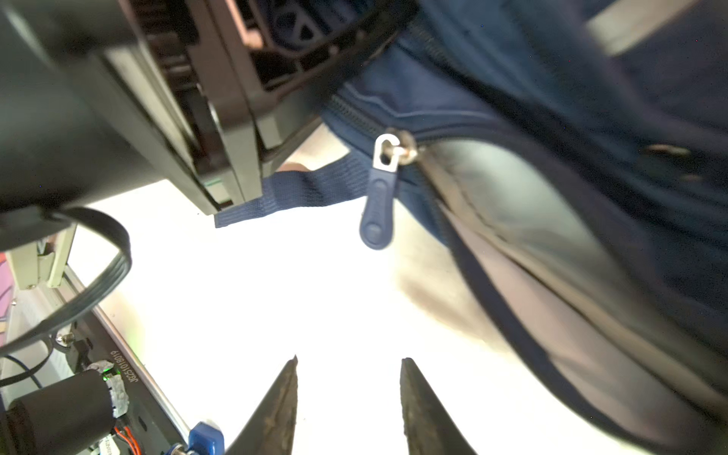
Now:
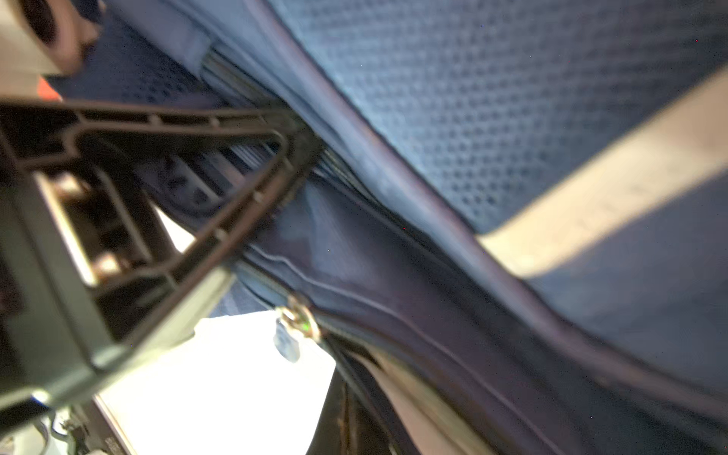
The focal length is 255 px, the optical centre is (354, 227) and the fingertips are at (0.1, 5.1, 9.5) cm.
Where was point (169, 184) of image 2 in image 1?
[277, 19]
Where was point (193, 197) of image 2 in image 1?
[299, 33]
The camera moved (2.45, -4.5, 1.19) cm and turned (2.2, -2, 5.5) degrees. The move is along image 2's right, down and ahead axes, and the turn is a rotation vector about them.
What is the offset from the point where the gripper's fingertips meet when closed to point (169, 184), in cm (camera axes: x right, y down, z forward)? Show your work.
Same point in image 1: (277, 19)
Lens distortion: small, but non-square pixels can throw off triangulation
Estimated depth ≈ 7.5 cm
Right of the camera = (x − centre x) × depth ÷ focal length = (169 − 354) × 7.5 ÷ 255 = -5.4 cm
Down from the camera = (y − centre y) × depth ÷ focal length = (184 − 227) × 7.5 ÷ 255 = -1.3 cm
Offset = (right, down, depth) − fingertips = (-5.4, -1.3, 7.5) − (0.1, 5.1, 9.5) = (-5.5, -6.4, -2.0) cm
Between the fingers? no
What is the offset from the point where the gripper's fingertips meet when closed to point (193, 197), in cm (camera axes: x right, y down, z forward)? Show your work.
Same point in image 1: (299, 33)
Lens distortion: small
Without the rotation = (299, 33) rotated by (-2.2, 2, -5.5) degrees = (292, 55)
Shift in y = 55 − 197 = -142 px
Pixels from centre = 55 − 227 = -172 px
Depth = (focal length × move down − pixels from centre × move ahead) ÷ shift = (255 × (-4.5) − (-172) × 1.19) ÷ (-142) = (-1147.5 − (-204.68)) ÷ (-142) = -942.82 ÷ (-142) = 6.6 cm
Right of the camera = (x − centre x) × depth ÷ focal length = (193 − 354) × 6.6 ÷ 255 = -4.2 cm
Down from the camera = (y − centre y) × depth ÷ focal length = (197 − 227) × 6.6 ÷ 255 = -0.8 cm
Offset = (right, down, depth) − fingertips = (-4.2, -0.8, 6.6) − (0.1, 5.1, 9.5) = (-4.3, -5.9, -2.9) cm
Between the fingers? no
